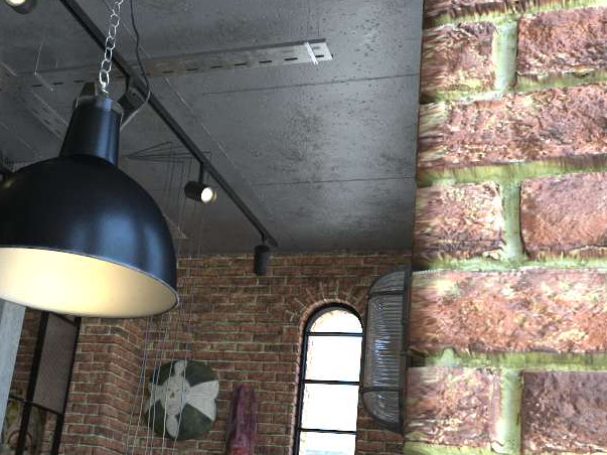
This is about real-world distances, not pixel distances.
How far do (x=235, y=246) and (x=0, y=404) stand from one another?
1.98 meters

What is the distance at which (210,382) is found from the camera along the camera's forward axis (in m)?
5.66

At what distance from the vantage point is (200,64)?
358 cm

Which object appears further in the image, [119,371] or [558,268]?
[119,371]

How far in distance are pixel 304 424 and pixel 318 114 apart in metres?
2.30

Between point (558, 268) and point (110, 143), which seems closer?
point (558, 268)

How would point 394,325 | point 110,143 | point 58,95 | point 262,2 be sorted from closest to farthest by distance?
point 394,325, point 110,143, point 262,2, point 58,95

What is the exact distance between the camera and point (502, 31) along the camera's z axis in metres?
0.68

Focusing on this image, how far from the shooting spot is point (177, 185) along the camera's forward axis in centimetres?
509

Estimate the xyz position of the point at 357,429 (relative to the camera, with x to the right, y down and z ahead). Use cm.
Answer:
(33, 122, 542)

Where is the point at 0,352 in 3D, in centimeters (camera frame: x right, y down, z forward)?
(-161, 67, 458)

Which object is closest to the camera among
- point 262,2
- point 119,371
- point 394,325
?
point 394,325

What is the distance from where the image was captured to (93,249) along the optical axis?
179 cm

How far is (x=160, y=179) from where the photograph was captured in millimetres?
5028

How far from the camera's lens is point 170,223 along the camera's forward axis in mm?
5288

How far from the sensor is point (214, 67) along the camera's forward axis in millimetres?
3625

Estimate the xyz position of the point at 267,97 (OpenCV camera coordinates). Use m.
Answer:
(-0.17, -0.59, 4.07)

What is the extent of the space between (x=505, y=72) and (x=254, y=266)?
4.55 meters

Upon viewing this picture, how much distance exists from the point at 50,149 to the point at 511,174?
4412 millimetres

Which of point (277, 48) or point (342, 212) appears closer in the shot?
point (277, 48)

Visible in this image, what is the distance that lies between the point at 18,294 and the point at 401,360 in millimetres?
1663

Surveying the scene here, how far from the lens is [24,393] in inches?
238

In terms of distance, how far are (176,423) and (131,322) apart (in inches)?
30.0
